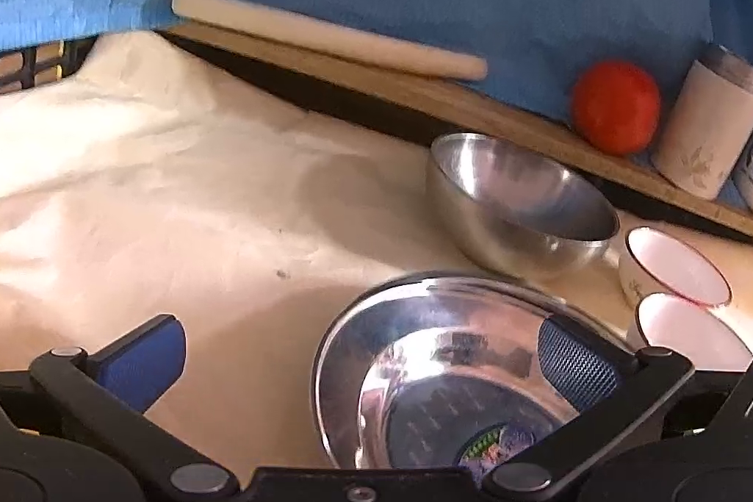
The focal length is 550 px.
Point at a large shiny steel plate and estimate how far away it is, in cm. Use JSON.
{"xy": [427, 373], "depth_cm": 21.8}
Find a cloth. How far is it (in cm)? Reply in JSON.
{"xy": [128, 189], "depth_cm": 27.7}
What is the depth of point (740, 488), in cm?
4.7
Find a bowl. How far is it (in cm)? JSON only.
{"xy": [516, 237], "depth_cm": 28.0}
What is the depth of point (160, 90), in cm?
38.7
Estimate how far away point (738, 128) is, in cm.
33.6
